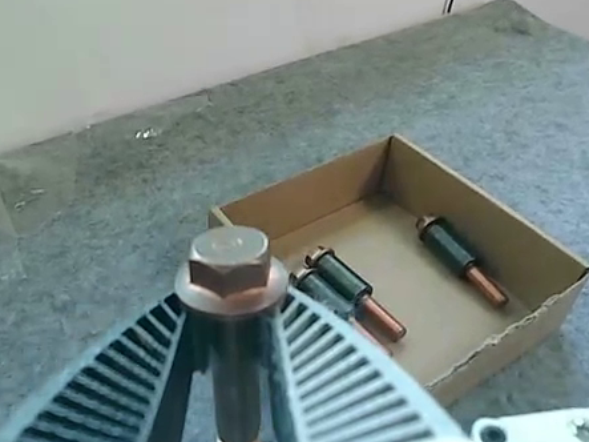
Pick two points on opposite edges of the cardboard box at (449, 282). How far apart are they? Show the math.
Actual size ≈ 16.2 cm
Endpoints: (306, 173), (531, 345)
Size in pixels = √((531 − 306)² + (345 − 173)²) = 283 px
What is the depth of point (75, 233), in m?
0.411
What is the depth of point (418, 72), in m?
0.580
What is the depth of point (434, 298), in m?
0.366
